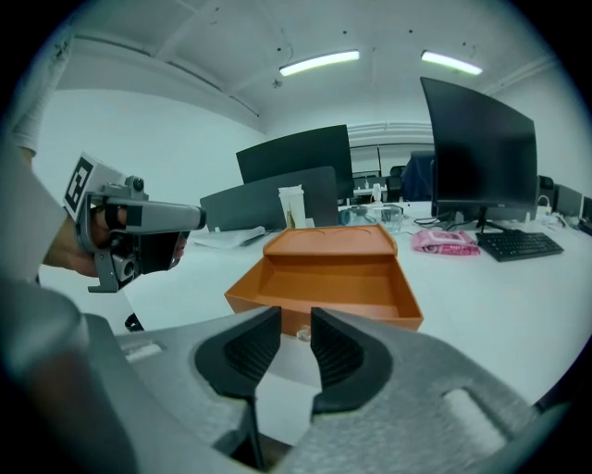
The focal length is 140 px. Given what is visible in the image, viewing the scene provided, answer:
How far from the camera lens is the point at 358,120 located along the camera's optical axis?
241.5 centimetres

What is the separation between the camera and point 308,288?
24.8 centimetres

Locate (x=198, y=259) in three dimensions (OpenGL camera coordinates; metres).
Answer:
(-0.389, -0.091, -0.482)

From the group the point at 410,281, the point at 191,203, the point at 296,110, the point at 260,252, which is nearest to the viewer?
the point at 410,281

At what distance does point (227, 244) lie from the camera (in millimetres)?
519

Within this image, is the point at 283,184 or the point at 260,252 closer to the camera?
the point at 260,252

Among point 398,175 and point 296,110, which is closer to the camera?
point 398,175

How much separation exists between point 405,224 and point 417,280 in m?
0.368

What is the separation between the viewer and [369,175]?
3.073m

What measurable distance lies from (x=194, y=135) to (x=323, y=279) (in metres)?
2.342

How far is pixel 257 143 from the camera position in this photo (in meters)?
2.832

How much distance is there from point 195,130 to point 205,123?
0.941 feet

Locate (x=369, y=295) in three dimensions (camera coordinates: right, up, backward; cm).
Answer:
(11.8, -9.6, -20.3)

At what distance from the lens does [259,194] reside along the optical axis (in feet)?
2.043

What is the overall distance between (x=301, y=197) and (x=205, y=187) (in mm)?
1783

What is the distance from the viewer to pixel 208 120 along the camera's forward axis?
1578 mm

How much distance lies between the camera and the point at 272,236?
617mm
